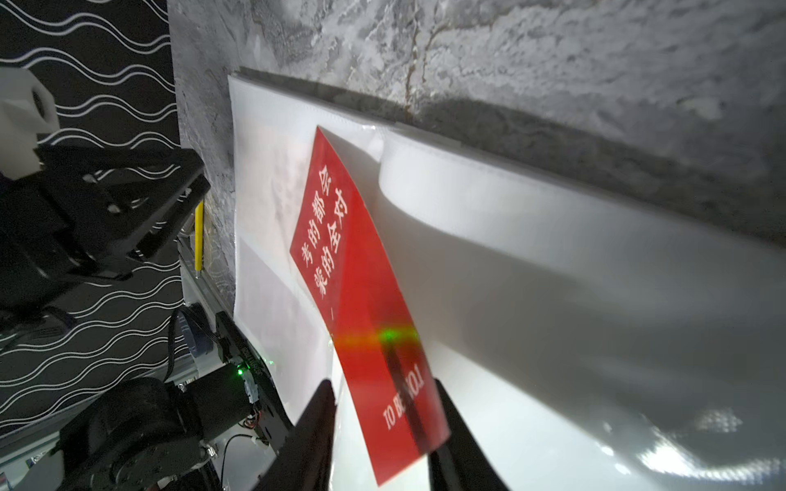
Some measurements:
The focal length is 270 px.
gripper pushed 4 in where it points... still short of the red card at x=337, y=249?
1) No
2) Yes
1
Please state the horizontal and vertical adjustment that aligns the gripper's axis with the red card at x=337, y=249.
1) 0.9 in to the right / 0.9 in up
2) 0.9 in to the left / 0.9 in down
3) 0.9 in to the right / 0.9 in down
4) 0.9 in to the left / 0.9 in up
4
